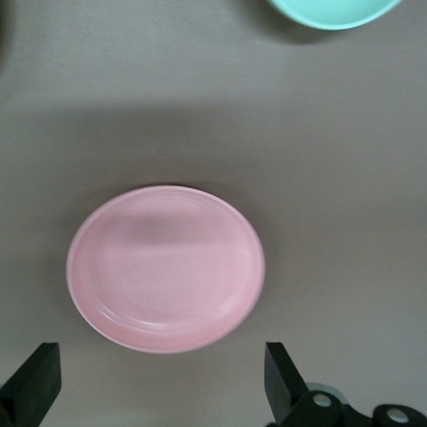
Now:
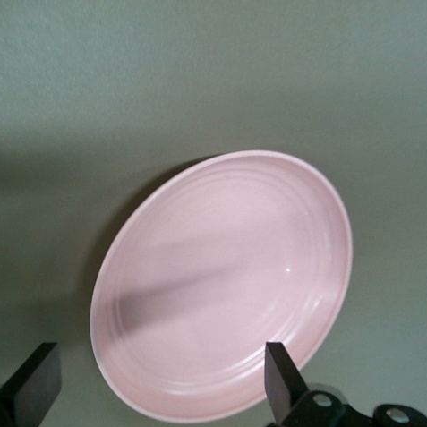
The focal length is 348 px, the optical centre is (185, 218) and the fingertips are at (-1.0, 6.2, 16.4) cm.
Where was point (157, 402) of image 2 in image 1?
[98, 319]
